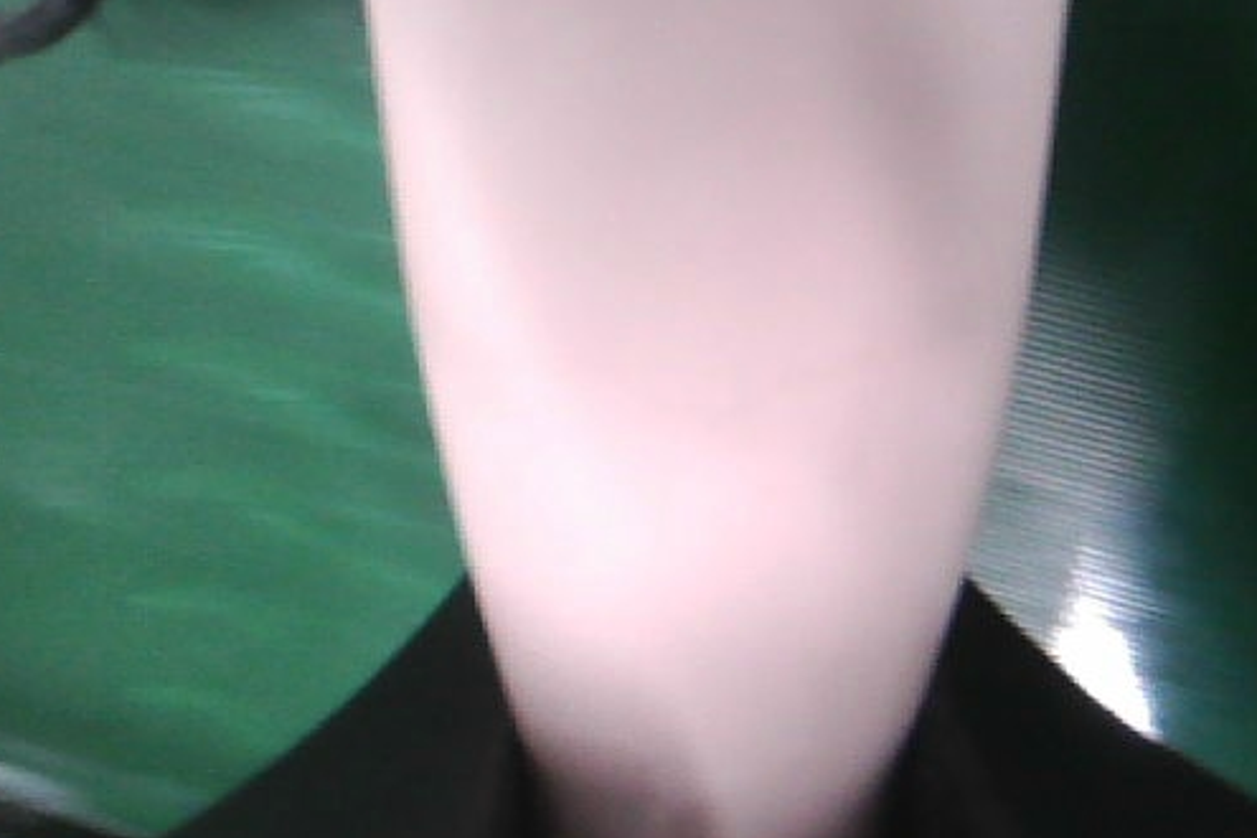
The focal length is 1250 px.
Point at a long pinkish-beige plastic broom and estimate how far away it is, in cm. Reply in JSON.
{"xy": [722, 201], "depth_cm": 7.5}
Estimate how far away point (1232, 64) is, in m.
0.122
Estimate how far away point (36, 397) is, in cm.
16.5
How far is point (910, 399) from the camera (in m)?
0.081
